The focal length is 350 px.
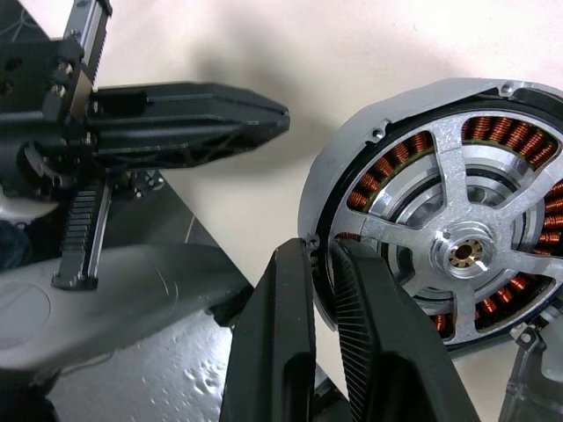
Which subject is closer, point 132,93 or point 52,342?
point 132,93

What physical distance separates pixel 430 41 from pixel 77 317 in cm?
32.0

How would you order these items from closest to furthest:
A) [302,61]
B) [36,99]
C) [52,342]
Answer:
[36,99] → [302,61] → [52,342]

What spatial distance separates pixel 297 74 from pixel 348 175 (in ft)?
0.378

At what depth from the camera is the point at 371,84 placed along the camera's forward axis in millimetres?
173

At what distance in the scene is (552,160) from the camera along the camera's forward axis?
85 millimetres

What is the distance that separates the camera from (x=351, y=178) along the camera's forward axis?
0.286 ft

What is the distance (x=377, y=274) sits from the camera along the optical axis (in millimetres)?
74

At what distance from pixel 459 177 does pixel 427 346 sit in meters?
0.046

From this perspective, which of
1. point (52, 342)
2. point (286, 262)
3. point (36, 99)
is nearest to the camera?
point (286, 262)

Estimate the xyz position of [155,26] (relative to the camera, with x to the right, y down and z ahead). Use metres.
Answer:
(-0.073, -0.113, 0.215)

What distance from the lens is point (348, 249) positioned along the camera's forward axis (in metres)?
0.082

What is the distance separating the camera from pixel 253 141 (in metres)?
0.128

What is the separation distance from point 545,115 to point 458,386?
0.067 metres

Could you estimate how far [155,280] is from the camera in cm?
37.1

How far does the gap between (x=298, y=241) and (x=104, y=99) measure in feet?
0.284

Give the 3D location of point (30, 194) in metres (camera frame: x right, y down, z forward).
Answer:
(-0.084, -0.005, 0.120)

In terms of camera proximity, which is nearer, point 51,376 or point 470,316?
point 470,316

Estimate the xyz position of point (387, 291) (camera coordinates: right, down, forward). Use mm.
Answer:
(23, 16, 70)

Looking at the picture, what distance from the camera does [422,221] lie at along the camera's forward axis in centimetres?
9.3

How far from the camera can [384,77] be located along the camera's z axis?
17.3cm

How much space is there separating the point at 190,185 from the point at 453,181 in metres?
0.130

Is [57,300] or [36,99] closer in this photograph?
[36,99]
